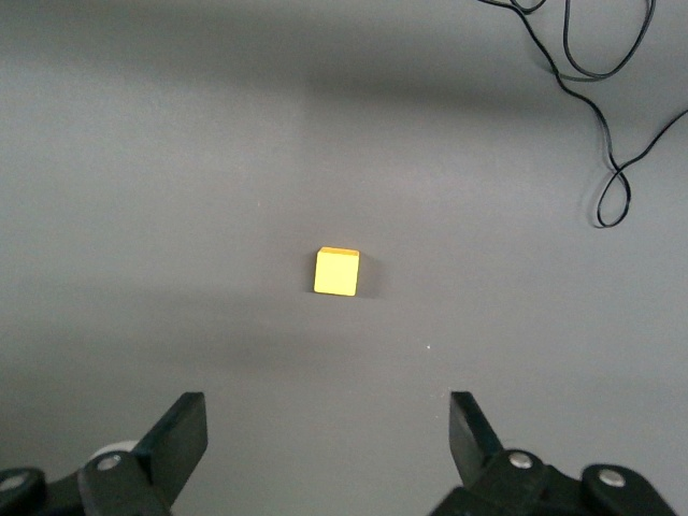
Under 900 mm from the camera, the surface at (x=539, y=80)?
Yes.
What distance is the surface at (x=320, y=25) from the camera at?
510 mm.
Camera-to-surface at (x=286, y=128) range?
529 mm.
Distance of the surface at (x=302, y=259) from the lens?
553 mm.
